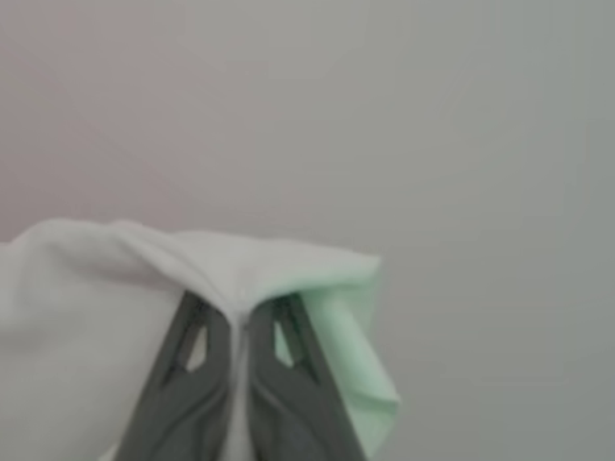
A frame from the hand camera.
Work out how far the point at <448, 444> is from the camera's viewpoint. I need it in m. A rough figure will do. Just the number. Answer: 0.39
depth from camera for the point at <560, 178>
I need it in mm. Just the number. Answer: 290
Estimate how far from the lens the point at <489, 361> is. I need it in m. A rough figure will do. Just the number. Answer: 0.35
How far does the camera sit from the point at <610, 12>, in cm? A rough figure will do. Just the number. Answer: 26
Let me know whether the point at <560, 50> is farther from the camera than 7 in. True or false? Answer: True.
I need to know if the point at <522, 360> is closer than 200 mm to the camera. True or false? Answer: False.
